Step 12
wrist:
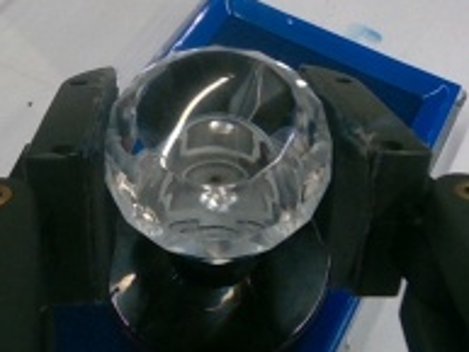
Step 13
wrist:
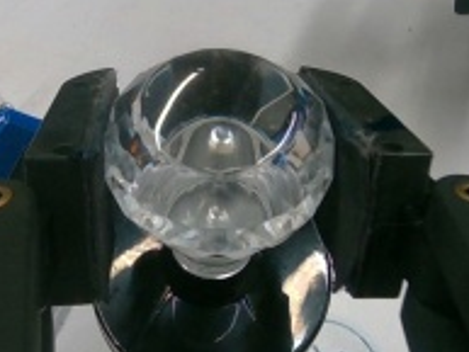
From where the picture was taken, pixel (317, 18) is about 35.9 cm away.
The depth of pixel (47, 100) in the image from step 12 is 17.2 cm.
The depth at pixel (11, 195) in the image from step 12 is 7.4 cm.
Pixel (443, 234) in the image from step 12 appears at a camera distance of 7.6 cm.
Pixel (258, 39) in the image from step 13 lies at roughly 34.3 cm from the camera.
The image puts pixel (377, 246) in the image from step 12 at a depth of 8.7 cm.
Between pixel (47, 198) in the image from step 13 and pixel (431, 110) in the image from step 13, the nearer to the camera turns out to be pixel (47, 198) in the image from step 13.
